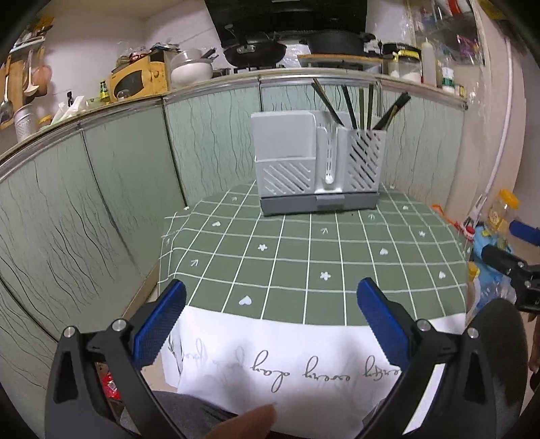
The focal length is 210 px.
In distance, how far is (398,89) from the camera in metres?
0.533

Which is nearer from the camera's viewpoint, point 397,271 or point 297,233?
point 397,271

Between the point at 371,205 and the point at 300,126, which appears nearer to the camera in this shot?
the point at 300,126

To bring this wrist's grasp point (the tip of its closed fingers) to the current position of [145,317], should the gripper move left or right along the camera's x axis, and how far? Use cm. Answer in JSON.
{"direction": "left", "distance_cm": 5.3}

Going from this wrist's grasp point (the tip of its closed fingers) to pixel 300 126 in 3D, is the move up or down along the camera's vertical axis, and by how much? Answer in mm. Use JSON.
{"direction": "up", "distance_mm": 197}

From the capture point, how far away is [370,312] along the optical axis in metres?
0.089

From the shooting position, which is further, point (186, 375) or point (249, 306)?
point (249, 306)

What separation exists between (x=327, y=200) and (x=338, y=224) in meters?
0.048

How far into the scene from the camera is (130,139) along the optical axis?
0.600 metres

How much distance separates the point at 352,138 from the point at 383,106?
0.488 m

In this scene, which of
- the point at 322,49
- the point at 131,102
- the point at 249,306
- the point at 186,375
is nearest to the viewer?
the point at 186,375

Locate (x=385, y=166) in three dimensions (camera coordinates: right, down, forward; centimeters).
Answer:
(46.3, -23.3, 71.9)

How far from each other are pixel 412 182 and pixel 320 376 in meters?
0.861

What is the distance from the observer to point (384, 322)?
0.243ft

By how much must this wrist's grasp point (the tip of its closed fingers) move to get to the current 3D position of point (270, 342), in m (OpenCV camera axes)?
(0.001, 0.091, 0.065)

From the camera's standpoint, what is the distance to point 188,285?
26.4 centimetres

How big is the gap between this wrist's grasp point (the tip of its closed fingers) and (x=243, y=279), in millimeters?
151

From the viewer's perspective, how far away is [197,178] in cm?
92.9

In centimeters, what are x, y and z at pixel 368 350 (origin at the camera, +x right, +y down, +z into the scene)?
(10.4, 13.3, 17.4)

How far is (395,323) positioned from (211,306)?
22.0cm

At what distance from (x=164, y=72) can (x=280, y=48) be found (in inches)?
24.60

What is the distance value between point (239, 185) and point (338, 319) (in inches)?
15.58

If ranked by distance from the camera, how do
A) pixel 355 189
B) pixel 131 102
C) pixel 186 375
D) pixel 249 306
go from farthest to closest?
1. pixel 131 102
2. pixel 355 189
3. pixel 249 306
4. pixel 186 375

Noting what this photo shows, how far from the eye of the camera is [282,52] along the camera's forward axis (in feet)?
2.553

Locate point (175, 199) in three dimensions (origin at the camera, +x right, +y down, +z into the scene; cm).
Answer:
(-46.8, -12.3, 94.4)

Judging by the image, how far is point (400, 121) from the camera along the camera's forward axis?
1.967ft

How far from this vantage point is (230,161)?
0.852 meters
